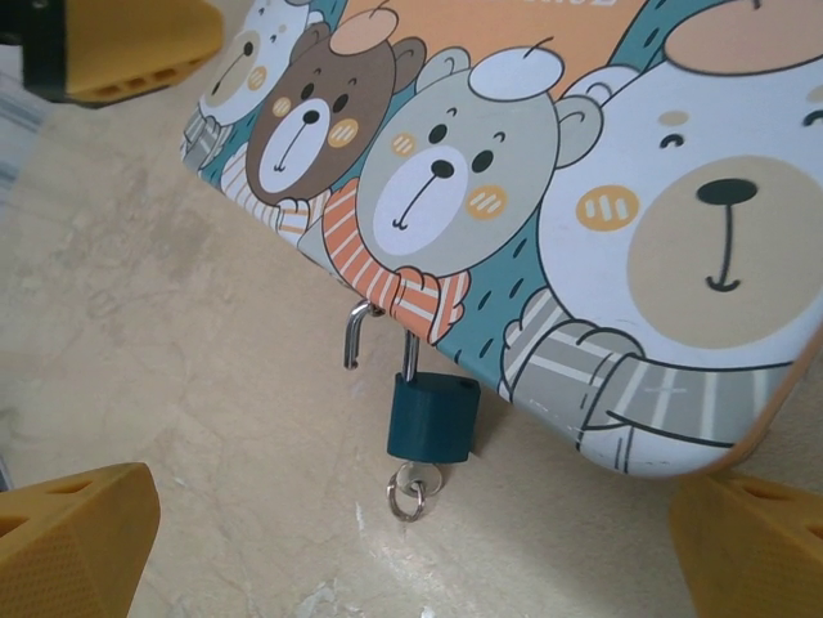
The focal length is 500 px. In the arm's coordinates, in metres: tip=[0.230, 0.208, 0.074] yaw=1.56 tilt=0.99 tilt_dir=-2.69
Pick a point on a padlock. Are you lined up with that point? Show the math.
Padlock: at (434, 417)
Going straight down, the gripper lands at: (538, 502)
Error right in the picture ≈ -0.019 m
Error up in the picture ≈ 0.022 m
Picture right, in the arm's axes = (cos(yaw), sin(yaw)) = (cos(1.56), sin(1.56)) = (0.011, 1.000)
Picture up, in the arm's axes = (-sin(yaw), cos(yaw)) = (-1.000, 0.011)
Move = error right × picture right + error up × picture up = -0.019 × (0.011, 1.000) + 0.022 × (-1.000, 0.011) = (-0.022, -0.019) m
Target = tip + move = (0.230, 0.208) + (-0.022, -0.019) = (0.208, 0.189) m
Distance to move = √((-0.022)² + (-0.019)²) = 0.029 m
Lined up (within 0.02 m)? 0.029 ≥ 0.02, so no
